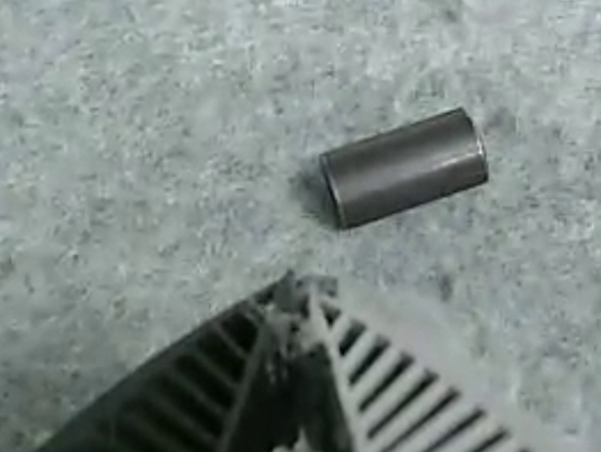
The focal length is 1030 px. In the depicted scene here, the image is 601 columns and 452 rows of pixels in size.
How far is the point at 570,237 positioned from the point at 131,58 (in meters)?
0.120

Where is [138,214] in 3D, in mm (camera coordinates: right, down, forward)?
(-37, -3, 240)

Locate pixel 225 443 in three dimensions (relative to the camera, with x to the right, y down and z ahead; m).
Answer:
(-0.007, 0.021, 0.102)

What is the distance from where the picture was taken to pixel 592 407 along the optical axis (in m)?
0.200

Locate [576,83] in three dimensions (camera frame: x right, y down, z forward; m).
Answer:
(0.065, -0.033, 0.238)

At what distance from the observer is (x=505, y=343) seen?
0.685 feet

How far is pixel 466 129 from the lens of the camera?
8.66 inches

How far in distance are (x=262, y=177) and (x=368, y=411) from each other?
139mm

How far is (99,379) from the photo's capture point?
0.722 ft

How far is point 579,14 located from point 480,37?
0.025 metres

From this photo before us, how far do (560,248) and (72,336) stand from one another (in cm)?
10.6

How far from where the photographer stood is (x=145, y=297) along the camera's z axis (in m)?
0.229

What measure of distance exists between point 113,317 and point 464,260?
0.076m

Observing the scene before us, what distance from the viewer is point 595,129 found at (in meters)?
0.231

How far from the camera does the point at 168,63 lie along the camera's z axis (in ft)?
0.860

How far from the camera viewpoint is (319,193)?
0.234m

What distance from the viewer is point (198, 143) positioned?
247 mm
